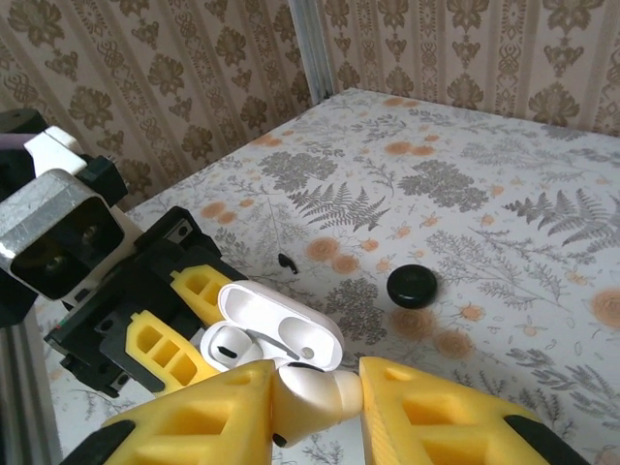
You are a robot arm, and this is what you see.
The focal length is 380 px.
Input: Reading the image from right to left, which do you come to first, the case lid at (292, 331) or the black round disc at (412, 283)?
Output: the black round disc
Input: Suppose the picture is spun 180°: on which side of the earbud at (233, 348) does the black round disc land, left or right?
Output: left
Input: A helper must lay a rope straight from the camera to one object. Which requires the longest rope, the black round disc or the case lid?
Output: the black round disc
